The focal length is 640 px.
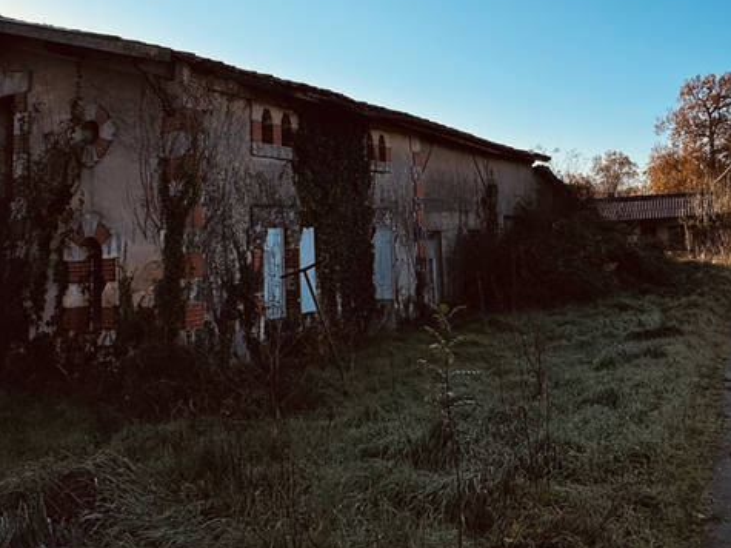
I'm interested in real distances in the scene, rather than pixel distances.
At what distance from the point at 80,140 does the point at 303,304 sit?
170 inches

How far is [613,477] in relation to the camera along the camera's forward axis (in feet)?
18.1

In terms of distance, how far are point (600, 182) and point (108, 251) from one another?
158 ft

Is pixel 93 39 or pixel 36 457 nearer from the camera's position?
pixel 36 457

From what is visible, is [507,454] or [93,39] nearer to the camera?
[507,454]

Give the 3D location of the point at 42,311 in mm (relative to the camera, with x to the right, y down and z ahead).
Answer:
(-4463, 368, 10007)

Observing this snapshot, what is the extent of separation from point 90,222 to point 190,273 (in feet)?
5.51

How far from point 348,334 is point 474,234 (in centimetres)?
653

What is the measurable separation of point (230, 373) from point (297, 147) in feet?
13.6

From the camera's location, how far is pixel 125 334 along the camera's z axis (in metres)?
9.40

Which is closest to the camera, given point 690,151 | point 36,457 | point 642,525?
point 642,525

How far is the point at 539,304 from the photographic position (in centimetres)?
1641

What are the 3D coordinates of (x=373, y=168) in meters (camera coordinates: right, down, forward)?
(0.23, -2.24, 12.92)

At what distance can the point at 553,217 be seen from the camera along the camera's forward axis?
62.3 ft

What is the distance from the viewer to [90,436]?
785cm

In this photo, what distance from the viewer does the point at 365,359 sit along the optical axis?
35.9 feet

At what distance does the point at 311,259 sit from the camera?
37.9ft

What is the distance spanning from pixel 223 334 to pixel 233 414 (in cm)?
218

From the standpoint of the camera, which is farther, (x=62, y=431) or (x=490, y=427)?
(x=62, y=431)

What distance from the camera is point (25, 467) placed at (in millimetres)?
6973

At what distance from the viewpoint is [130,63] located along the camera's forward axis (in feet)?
30.3

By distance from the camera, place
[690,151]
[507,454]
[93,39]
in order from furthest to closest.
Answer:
[690,151], [93,39], [507,454]

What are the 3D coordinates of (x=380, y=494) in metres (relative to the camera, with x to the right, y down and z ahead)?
(0.19, 1.68, 5.56)
